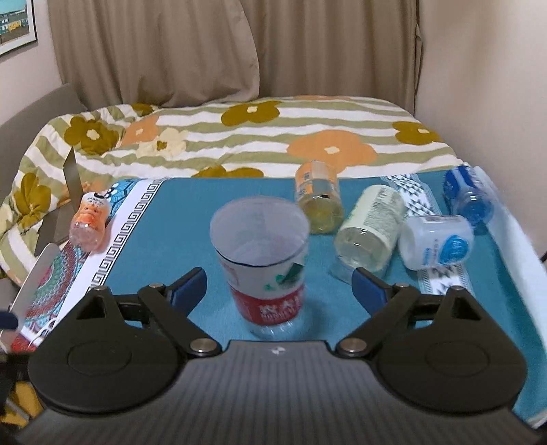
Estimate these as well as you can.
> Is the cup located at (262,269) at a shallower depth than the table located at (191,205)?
yes
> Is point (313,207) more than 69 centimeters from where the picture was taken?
no
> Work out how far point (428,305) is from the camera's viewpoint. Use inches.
3.0 inches
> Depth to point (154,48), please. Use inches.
44.2 inches
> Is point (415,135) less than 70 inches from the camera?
yes
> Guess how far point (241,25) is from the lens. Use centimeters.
95.5 centimeters
